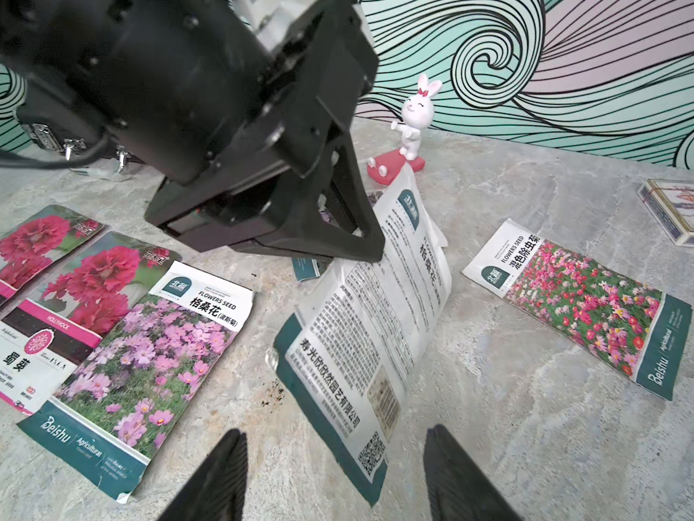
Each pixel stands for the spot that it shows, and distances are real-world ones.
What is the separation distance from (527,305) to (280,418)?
0.808ft

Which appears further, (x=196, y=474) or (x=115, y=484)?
(x=115, y=484)

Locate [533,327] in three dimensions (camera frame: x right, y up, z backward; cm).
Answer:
(17.0, -5.7, -30.3)

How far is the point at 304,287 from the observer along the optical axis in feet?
1.068

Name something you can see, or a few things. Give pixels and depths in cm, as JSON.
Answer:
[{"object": "purple packet", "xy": [156, 364], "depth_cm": 26.3}, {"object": "seed packet", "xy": [377, 325], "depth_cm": 17.7}]

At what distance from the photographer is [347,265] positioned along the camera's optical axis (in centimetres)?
17.6

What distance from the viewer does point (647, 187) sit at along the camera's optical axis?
16.42 inches

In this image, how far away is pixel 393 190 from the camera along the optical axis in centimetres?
23.8

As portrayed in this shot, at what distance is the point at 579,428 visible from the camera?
249 millimetres

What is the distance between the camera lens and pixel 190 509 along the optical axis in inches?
2.52

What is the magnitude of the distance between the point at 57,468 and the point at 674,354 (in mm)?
499

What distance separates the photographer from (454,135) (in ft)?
1.693

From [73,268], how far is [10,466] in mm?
184

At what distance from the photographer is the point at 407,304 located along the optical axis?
202 millimetres

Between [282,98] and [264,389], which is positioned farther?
[264,389]

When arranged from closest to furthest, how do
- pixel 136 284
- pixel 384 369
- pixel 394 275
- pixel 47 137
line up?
pixel 384 369
pixel 394 275
pixel 136 284
pixel 47 137

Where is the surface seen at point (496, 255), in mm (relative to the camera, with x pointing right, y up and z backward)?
(162, 5, -359)
